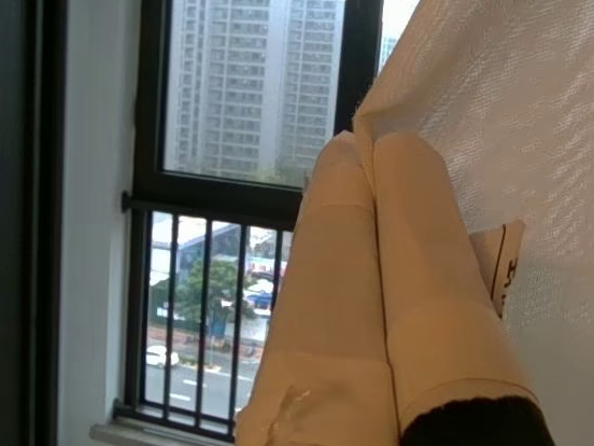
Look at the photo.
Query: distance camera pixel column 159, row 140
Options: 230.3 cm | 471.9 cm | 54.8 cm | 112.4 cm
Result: 230.3 cm
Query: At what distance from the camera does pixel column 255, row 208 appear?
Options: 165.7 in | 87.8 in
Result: 87.8 in
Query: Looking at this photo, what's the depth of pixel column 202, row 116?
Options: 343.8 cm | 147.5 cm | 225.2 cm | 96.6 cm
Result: 225.2 cm
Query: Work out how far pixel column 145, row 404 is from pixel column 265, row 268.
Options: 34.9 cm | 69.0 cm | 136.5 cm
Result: 69.0 cm
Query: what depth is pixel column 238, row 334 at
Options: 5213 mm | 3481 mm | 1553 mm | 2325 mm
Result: 2325 mm
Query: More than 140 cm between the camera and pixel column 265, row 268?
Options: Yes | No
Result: Yes
